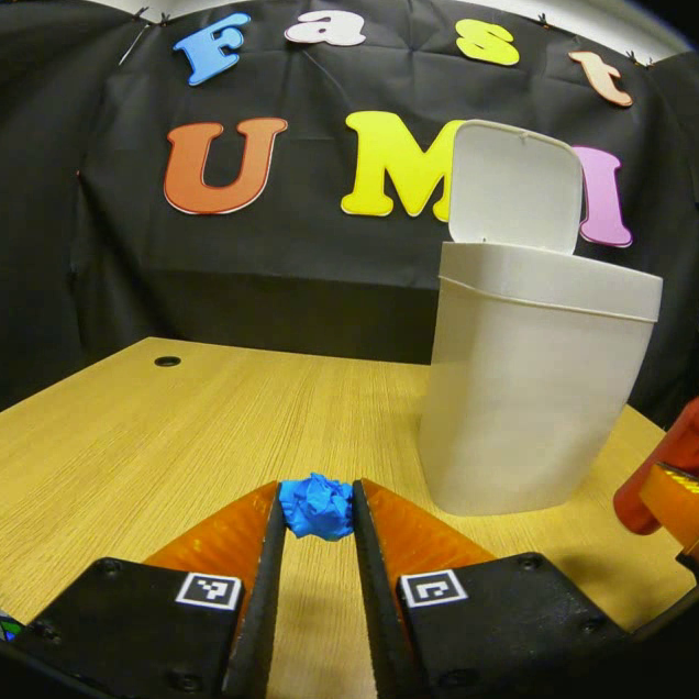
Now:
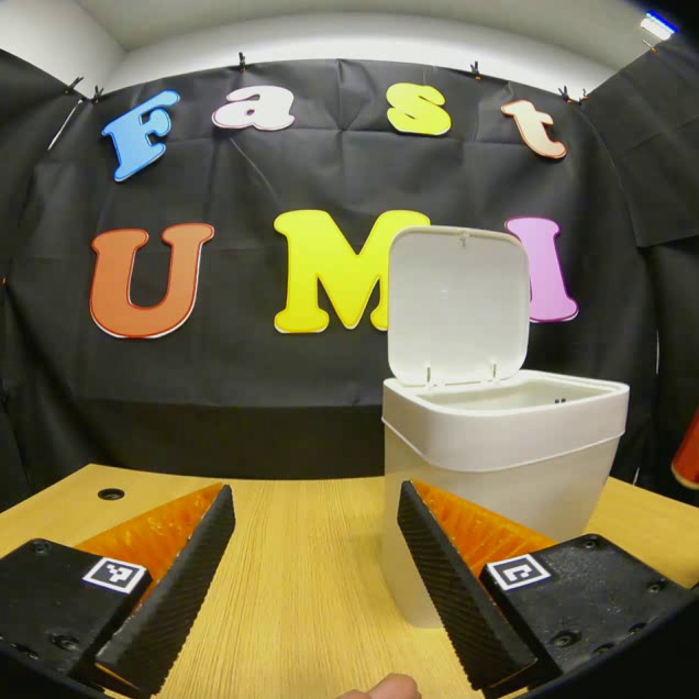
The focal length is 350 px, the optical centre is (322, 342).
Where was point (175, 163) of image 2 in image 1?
[248, 70]
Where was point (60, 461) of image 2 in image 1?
[119, 334]
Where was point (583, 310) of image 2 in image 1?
[637, 243]
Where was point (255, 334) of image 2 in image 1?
[322, 213]
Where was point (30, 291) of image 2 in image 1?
[101, 180]
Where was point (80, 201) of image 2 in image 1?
[154, 103]
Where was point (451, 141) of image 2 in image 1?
[519, 72]
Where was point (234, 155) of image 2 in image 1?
[307, 64]
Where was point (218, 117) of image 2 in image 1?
[290, 33]
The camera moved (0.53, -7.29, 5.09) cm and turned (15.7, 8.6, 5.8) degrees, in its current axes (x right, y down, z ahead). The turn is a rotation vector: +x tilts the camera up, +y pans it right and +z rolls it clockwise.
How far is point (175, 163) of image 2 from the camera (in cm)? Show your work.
Same point in image 1: (248, 70)
Lens distortion: too large to triangulate
Depth ≈ 67.9 cm
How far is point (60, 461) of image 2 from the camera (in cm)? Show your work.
Same point in image 1: (119, 334)
Lens distortion: too large to triangulate
Depth ≈ 57.6 cm
